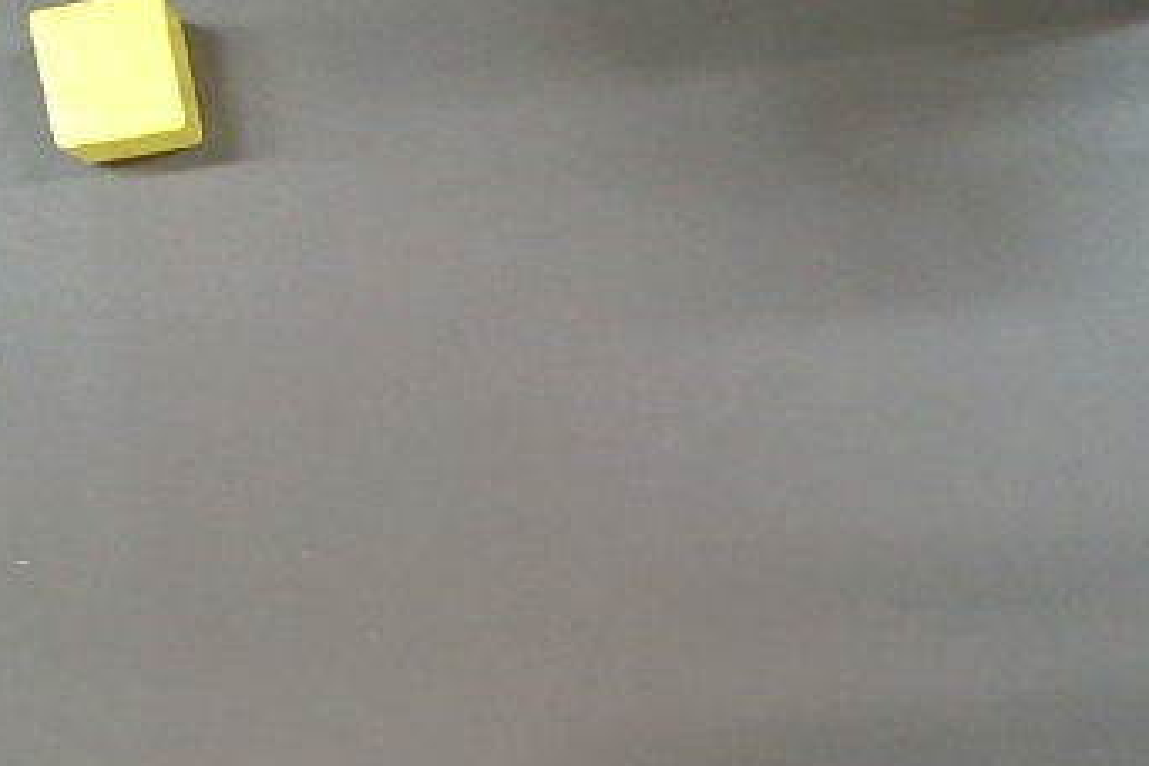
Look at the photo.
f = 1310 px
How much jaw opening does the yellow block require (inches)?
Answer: 2.1 inches.
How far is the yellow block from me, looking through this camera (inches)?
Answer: 18.5 inches.
